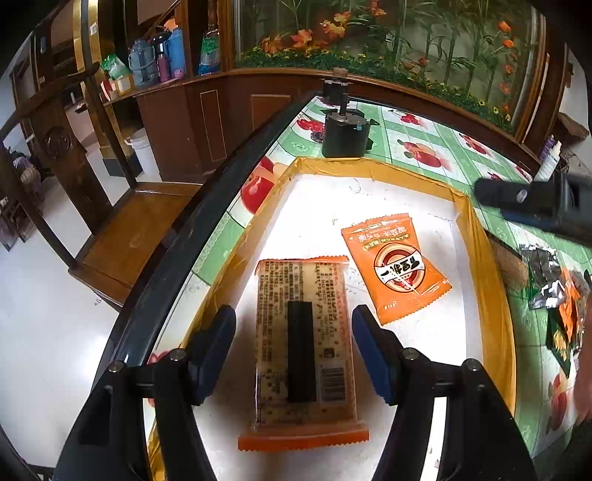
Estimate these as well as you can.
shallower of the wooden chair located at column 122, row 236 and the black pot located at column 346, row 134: the black pot
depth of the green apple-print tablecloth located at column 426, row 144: 0.350 metres
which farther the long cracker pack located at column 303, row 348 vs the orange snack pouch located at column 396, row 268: the orange snack pouch
